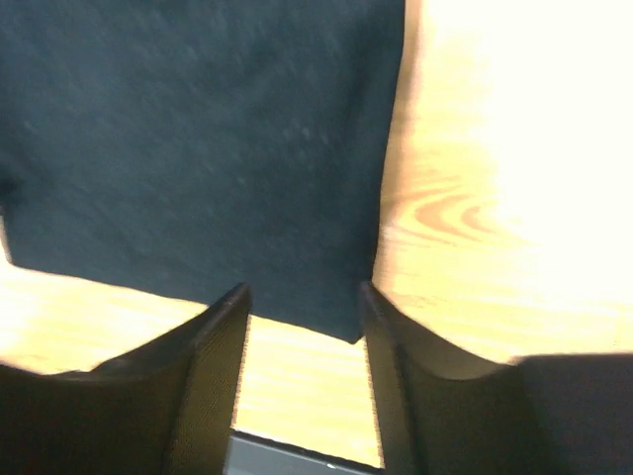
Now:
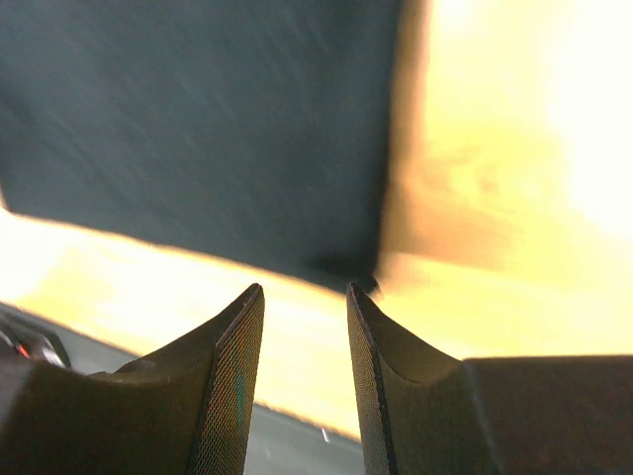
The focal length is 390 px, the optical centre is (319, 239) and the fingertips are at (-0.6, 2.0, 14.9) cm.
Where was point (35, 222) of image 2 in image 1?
[41, 276]
